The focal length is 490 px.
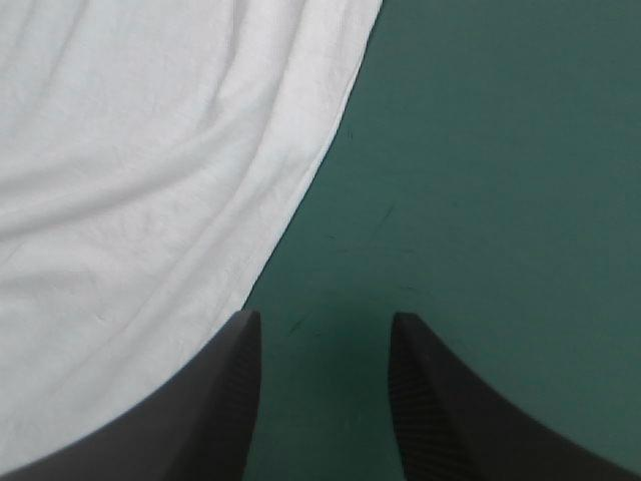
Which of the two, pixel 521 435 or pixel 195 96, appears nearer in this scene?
pixel 521 435

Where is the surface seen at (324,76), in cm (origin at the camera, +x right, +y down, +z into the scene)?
(0.3, -8.6, 30.4)

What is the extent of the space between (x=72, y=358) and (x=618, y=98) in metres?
0.342

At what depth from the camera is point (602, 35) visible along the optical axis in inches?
11.81

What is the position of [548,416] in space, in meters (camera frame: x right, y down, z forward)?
(0.116, 0.100, 0.252)

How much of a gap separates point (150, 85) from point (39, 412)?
0.649ft

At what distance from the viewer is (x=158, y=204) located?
293 mm

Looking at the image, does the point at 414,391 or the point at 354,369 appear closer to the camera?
the point at 414,391

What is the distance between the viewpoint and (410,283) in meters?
0.275

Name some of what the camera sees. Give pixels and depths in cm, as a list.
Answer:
- T-shirt (150, 199): 29.4 cm

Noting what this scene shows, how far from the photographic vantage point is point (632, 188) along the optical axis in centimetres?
27.6

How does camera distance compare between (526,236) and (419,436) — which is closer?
(419,436)

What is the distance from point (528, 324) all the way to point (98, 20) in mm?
321

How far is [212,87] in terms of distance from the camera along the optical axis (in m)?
0.310

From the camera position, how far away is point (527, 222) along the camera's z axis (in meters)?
0.277

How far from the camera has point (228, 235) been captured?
0.283 m

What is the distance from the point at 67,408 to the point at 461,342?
21.3cm

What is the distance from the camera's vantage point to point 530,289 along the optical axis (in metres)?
0.268
